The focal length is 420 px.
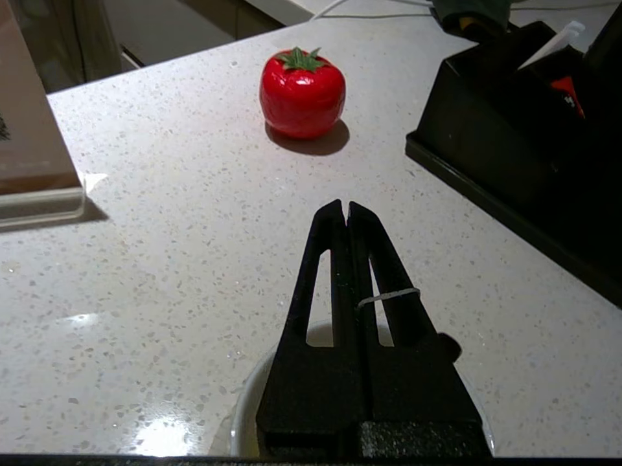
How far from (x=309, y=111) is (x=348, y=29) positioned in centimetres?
25.8

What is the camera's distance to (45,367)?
237 mm

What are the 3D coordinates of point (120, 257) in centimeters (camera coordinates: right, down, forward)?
(-13.2, 1.7, 29.0)

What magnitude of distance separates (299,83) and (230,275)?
16.9 centimetres

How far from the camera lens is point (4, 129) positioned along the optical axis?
0.265m

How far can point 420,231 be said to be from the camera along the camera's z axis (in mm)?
340

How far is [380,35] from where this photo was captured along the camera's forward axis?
1.795ft

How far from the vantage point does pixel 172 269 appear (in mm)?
289

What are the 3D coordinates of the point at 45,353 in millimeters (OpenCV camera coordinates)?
(-155, 70, 242)

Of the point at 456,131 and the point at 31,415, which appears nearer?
the point at 31,415

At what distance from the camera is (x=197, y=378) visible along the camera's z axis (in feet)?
0.800

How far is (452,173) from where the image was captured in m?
0.365

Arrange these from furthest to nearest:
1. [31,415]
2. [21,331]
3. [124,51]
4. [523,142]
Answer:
1. [124,51]
2. [523,142]
3. [21,331]
4. [31,415]

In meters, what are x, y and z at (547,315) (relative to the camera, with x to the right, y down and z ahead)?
(0.172, 0.060, 0.304)

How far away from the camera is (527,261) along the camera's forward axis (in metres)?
0.334

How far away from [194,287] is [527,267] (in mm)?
254

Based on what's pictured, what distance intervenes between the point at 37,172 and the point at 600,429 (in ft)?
1.335

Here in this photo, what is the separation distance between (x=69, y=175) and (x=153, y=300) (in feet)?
0.384

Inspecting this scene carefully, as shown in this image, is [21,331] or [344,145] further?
[344,145]

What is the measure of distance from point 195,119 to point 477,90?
0.246m

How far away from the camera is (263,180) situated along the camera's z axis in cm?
35.4

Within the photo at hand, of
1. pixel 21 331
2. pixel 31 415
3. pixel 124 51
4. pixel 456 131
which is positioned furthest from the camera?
pixel 124 51

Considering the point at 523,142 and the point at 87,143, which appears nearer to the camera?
the point at 523,142
